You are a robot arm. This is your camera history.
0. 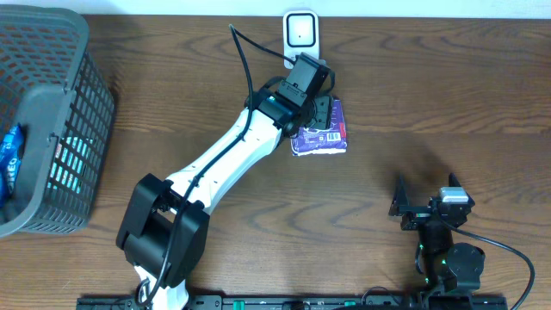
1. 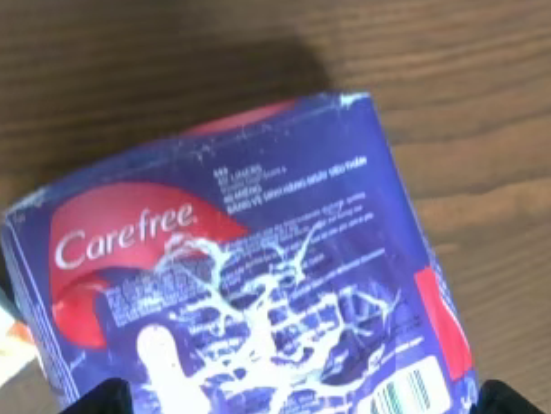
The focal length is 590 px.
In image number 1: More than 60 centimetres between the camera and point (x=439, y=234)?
no
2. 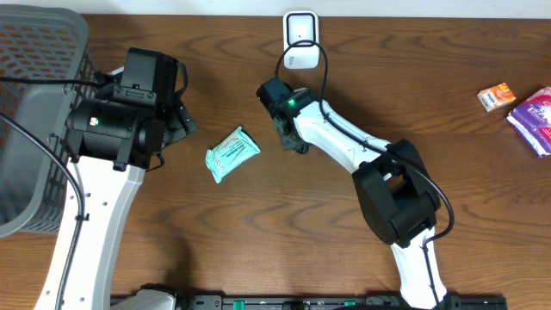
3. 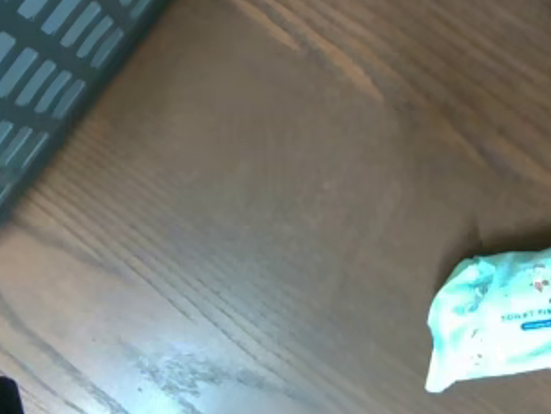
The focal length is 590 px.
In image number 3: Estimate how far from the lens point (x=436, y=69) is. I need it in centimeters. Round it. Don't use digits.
thirty-seven centimetres
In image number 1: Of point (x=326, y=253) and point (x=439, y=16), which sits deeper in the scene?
point (x=439, y=16)
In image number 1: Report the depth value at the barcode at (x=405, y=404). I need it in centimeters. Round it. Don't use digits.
eighteen centimetres
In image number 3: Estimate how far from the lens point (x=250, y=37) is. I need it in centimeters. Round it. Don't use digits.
thirty-eight centimetres
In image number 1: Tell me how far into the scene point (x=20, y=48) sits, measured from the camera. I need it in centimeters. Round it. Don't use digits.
twenty-two centimetres
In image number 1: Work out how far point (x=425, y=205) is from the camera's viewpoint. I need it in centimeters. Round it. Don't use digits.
twenty-five centimetres
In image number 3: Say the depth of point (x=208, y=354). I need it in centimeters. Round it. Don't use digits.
thirty-seven centimetres
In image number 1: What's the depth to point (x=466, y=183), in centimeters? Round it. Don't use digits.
twenty-six centimetres
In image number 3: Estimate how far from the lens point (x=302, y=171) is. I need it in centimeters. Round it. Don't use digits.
thirty-seven centimetres
